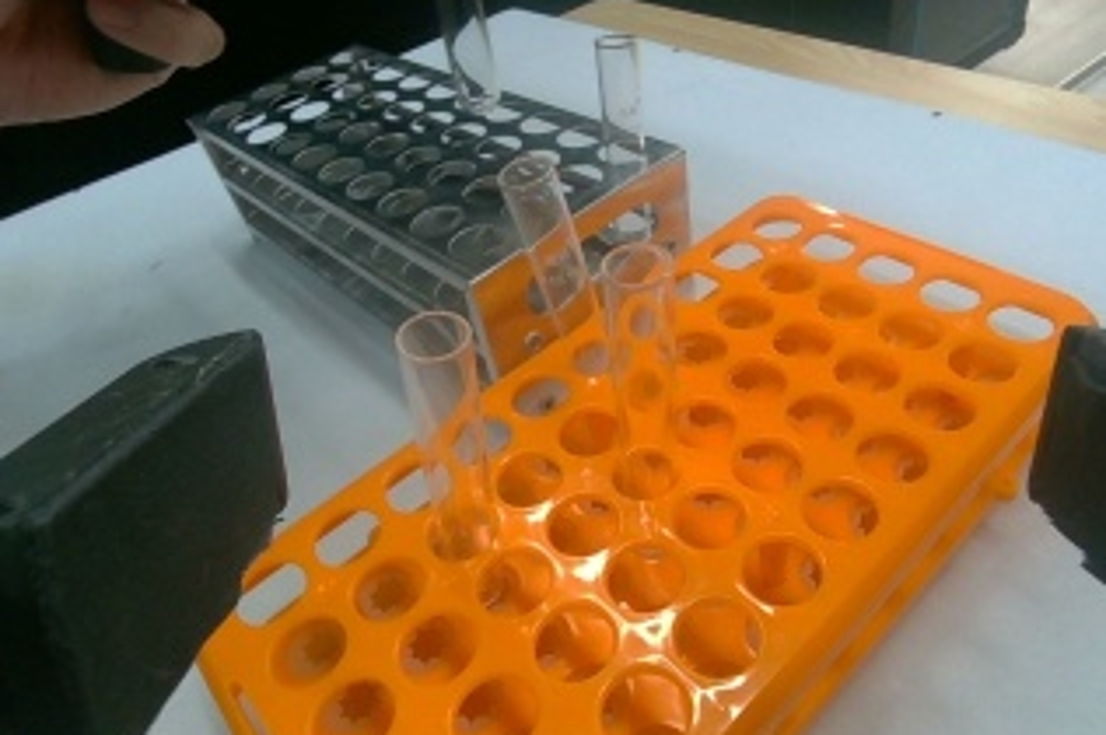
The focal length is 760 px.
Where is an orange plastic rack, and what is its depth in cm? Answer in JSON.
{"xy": [635, 649], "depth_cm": 16.6}
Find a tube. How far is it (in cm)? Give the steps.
Pixel: (435, 334)
Opposite edges: (418, 439), (484, 431)
Apparent size = sqrt((484 - 418)^2 + (439 - 431)^2) = 66 px
Actual size: about 1.4 cm
Distance from the camera = focal length * actual size / apparent size = 760 * 1.4 / 66 = 16.1 cm
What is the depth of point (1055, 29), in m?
2.065
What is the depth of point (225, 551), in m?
0.075
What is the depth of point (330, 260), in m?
0.340
